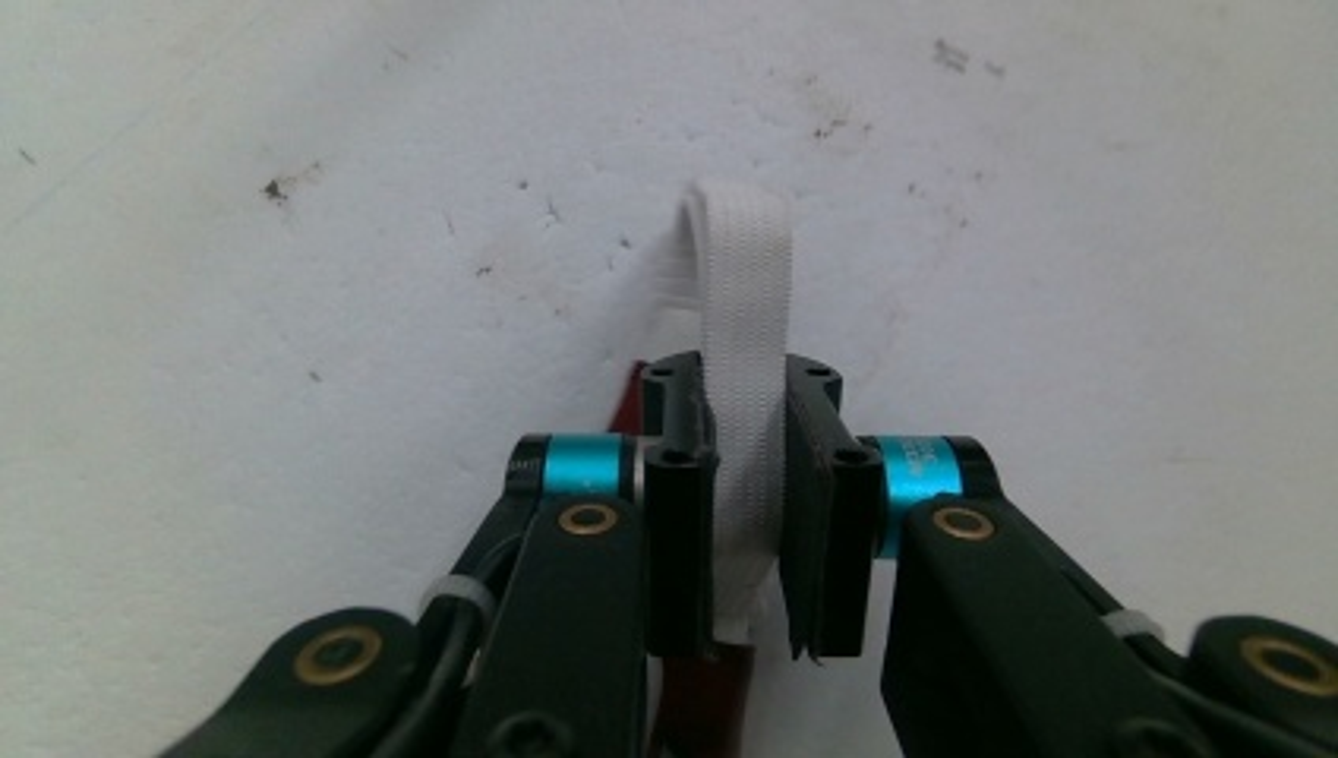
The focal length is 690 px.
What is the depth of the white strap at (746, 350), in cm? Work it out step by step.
True size: about 5.4 cm
Endpoints: (736, 185), (762, 582)
Apparent size = sqrt((762 - 736)^2 + (582 - 185)^2) = 398 px
Depth = focal length * true size / apparent size = 690 * 5.4 / 398 = 9.4 cm
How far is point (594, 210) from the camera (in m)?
0.14
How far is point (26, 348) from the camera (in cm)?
13.4
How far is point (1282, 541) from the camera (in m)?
0.11
